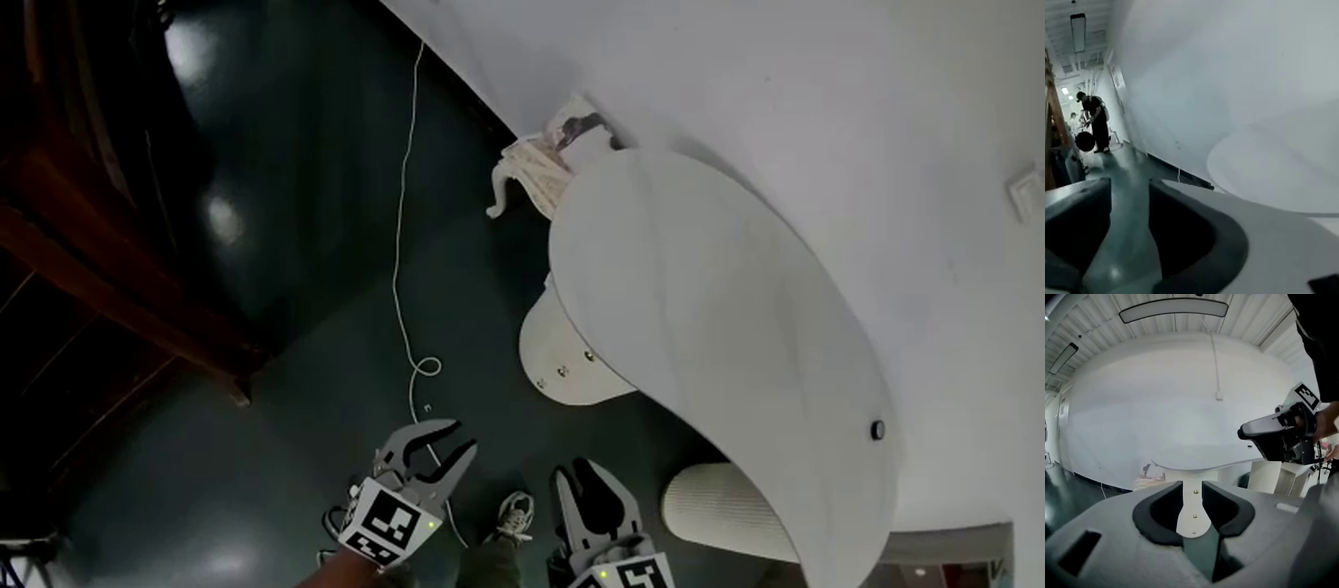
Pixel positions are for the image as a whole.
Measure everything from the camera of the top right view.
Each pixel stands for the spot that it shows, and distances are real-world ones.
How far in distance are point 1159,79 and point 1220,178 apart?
1543mm

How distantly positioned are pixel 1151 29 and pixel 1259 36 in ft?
3.720

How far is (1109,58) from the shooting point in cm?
294.0

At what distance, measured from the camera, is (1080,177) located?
2.145 metres

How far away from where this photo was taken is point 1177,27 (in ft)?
3.604

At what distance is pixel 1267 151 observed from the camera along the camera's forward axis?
1.581ft

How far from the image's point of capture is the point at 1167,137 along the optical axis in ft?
6.998

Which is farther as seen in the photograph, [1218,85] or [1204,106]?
[1204,106]

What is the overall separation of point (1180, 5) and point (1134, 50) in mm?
1152

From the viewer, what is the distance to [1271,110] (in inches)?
35.71

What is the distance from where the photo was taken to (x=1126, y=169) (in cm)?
277.0

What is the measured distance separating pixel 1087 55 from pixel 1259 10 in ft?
12.340

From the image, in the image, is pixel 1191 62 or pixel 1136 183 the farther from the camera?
pixel 1136 183

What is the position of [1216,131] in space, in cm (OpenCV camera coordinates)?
(18.4, -11.2, 135.8)

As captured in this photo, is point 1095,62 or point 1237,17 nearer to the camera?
point 1237,17

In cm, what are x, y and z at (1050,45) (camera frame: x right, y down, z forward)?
(-236.6, -168.6, 182.0)

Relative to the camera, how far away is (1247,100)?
3.290 ft
